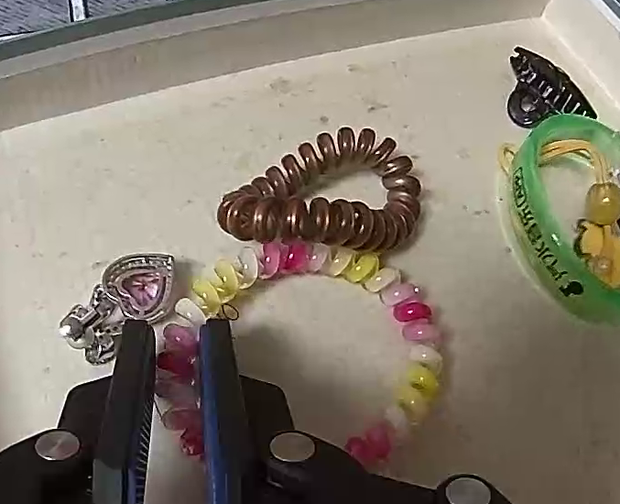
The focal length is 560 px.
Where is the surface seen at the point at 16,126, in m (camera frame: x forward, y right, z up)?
(0.158, -0.092, 0.039)

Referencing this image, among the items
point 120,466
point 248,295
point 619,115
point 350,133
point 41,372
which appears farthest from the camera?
point 619,115

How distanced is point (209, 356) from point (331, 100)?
0.365ft

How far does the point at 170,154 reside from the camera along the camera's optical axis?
16.5cm

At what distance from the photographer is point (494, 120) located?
20.0cm

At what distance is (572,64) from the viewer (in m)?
0.234

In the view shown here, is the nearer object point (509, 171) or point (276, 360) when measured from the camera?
point (276, 360)

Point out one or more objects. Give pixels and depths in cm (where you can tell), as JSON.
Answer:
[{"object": "cream tray", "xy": [9, 225], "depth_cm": 14.2}, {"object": "brown coil hair tie", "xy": [320, 198]}, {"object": "heart pendant", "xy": [139, 290], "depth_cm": 13.7}]

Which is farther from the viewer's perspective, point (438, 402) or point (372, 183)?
point (372, 183)

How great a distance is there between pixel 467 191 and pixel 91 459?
142 millimetres

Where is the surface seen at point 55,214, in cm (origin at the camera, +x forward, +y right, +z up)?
(14.7, -7.1, 1.0)

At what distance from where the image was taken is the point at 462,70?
21.1cm

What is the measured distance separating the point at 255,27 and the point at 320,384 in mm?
113

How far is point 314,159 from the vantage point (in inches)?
6.56

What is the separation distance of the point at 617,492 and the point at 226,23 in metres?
0.189

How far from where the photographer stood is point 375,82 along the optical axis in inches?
7.75

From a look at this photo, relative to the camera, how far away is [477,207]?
0.177 metres

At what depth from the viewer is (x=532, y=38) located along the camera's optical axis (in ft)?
0.774
